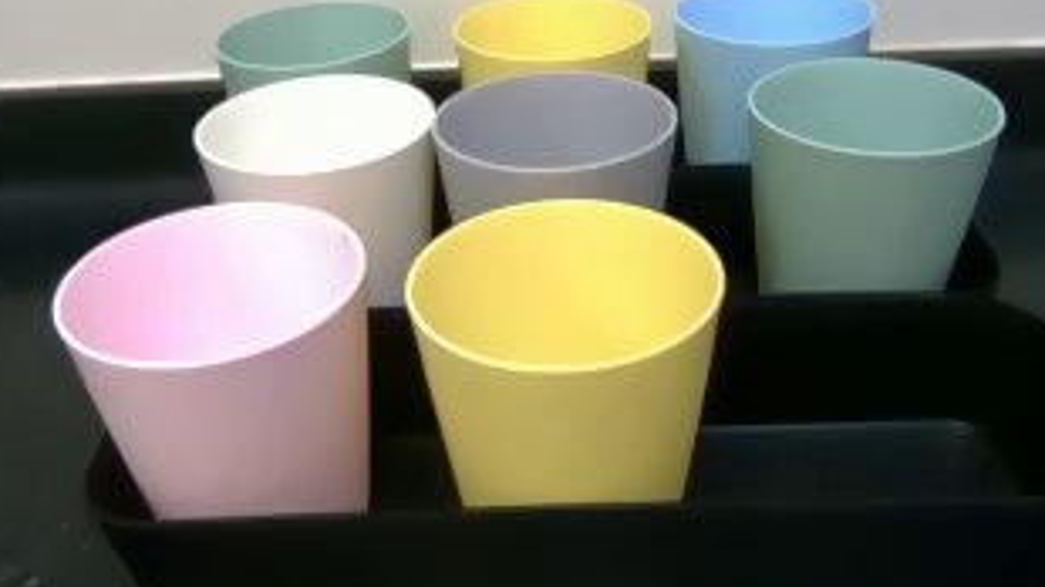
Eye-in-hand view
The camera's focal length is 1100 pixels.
From the camera, how far is the black tray located at (915,457)? Report lengths in millimeters. Number only. 329
What does the yellow cup located at (568,285) measure across? Report lengths in millimeters. Number only. 65
is the pink cup located at (210,305) thinner than 130 millimetres across Yes.
Report the point-to-point distance between the yellow cup located at (568,285) and the black tray located at (915,457). Report lengths in millimeters. Number only. 124
Distance of the yellow cup located at (568,285) from the lens? Report lengths in millimeters. Number only. 291
the depth at the pink cup located at (210,305)? Report lengths in millimeters. Number only. 290
